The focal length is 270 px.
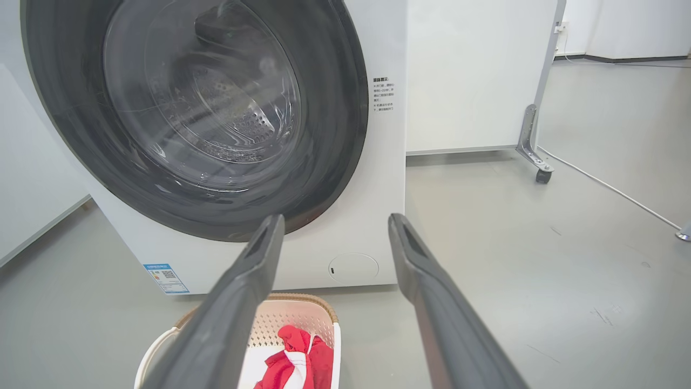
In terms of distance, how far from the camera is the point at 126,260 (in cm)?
86.6

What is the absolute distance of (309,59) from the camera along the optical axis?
1.178 ft

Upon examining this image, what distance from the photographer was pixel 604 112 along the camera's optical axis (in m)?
1.395

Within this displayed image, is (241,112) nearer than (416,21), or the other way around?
(241,112)

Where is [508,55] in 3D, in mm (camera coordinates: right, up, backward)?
(549, 529, -876)

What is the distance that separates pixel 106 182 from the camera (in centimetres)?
46.0

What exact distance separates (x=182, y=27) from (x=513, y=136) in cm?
110.0

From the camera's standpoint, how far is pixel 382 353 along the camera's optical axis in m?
0.510

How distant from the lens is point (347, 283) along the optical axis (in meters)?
0.608

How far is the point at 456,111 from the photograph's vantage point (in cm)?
97.6

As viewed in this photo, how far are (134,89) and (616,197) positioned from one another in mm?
1273

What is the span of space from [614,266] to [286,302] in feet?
2.460

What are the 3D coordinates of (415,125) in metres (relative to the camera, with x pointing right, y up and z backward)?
(0.270, 0.335, -1.009)

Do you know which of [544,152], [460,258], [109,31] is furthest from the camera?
[544,152]

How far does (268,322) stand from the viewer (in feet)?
1.697

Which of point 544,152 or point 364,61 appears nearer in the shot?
point 364,61

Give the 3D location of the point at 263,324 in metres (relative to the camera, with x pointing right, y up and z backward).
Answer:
(-0.159, -0.217, -0.515)

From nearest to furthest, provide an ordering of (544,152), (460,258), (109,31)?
(109,31) → (460,258) → (544,152)

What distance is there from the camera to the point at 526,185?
3.072ft

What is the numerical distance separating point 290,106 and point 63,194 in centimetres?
115.7

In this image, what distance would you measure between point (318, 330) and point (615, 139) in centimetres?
150.4

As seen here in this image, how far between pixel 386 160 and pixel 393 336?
1.155ft

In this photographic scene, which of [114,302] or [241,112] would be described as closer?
[241,112]
